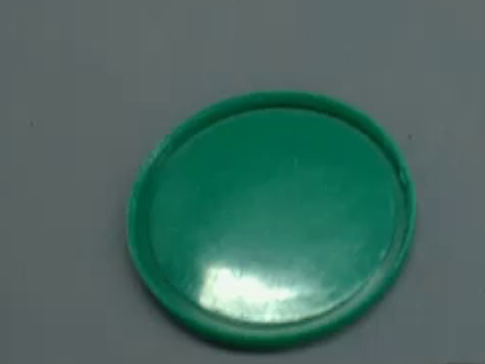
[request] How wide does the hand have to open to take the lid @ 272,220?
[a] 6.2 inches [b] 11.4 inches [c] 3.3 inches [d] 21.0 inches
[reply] [c]
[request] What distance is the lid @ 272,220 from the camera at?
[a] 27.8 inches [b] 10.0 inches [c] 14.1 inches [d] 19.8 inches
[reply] [c]
